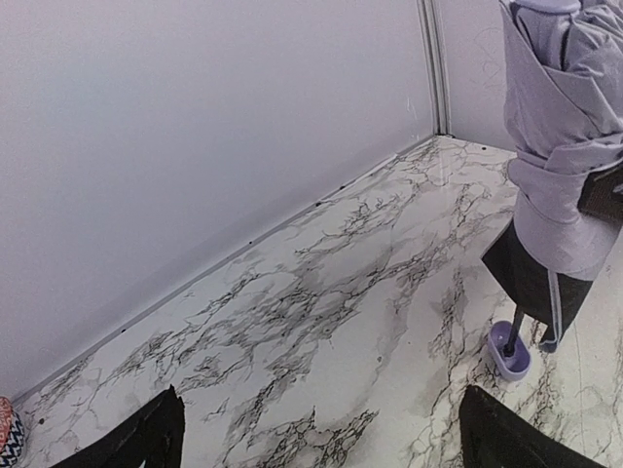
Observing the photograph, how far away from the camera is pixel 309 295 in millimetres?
393

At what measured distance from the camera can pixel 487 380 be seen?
0.248 meters

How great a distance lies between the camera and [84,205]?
363 millimetres

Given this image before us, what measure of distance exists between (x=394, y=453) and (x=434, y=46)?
2.519 feet

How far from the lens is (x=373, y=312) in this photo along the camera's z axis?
34.8 centimetres

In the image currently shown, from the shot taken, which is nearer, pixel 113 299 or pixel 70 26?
pixel 70 26

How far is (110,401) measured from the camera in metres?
0.313

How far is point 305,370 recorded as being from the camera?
1.012 feet

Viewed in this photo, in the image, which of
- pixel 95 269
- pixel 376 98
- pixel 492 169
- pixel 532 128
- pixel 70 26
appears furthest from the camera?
pixel 376 98

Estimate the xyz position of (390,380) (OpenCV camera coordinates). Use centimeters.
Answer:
(6.7, 12.7, 27.7)

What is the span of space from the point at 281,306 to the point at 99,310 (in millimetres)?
289

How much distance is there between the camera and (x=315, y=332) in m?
0.344

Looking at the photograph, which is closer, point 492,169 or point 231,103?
point 231,103

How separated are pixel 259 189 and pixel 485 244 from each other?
1.150ft

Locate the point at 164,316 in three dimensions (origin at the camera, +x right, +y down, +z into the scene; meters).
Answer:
(-0.214, 0.106, 0.419)

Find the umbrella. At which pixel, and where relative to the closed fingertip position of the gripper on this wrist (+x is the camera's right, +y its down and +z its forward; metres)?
(560, 175), offset (0.086, -0.076, 0.001)

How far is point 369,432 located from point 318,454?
4.6cm

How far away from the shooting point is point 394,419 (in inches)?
9.67
